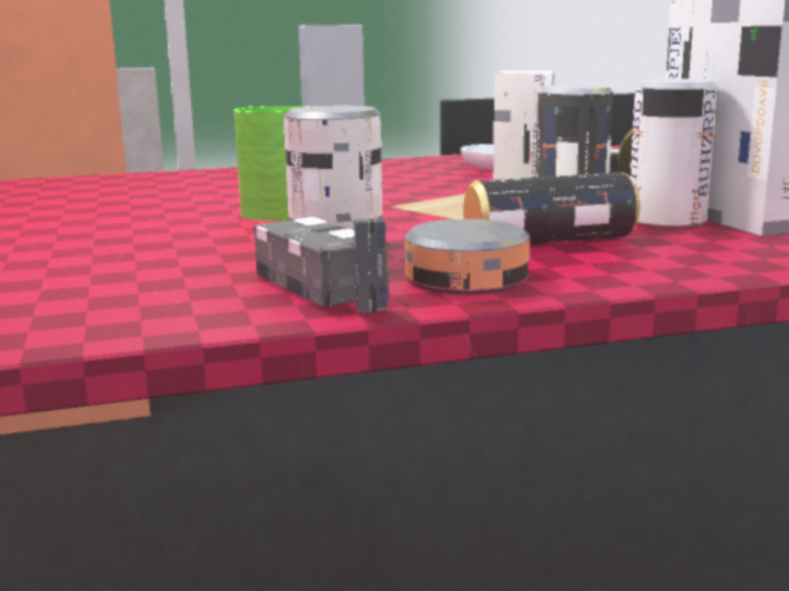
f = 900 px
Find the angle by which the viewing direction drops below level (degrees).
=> 16
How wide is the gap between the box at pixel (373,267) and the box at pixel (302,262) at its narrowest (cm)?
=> 1.4
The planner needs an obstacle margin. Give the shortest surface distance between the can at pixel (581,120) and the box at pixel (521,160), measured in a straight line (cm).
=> 0.7
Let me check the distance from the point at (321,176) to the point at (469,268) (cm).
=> 15.4
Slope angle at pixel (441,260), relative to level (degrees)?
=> 90
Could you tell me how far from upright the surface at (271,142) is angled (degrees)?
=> 0
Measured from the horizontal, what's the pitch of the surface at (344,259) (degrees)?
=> 90
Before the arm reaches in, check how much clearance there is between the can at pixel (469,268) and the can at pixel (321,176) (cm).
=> 6.0
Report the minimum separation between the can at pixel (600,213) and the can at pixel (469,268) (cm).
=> 3.2
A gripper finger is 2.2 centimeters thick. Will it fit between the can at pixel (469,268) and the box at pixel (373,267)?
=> yes
